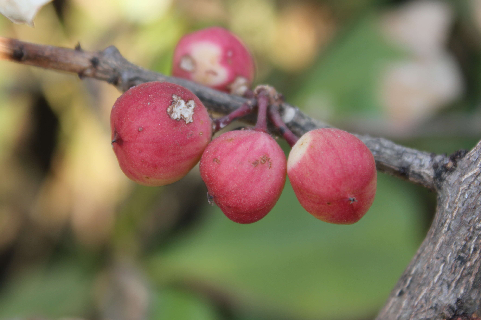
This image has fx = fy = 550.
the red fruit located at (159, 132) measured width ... 1 centimeter
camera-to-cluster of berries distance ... 6 centimeters
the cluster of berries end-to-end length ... 3 centimeters
